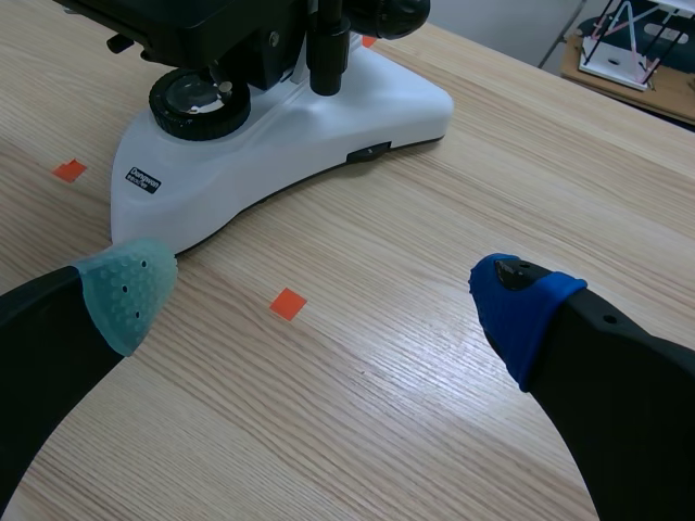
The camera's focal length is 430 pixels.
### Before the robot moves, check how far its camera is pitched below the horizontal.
60 degrees

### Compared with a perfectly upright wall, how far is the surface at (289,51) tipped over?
8 degrees

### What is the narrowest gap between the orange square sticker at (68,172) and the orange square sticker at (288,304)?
8 inches

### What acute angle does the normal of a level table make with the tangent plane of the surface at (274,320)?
90 degrees

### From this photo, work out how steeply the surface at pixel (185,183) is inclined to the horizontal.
23 degrees

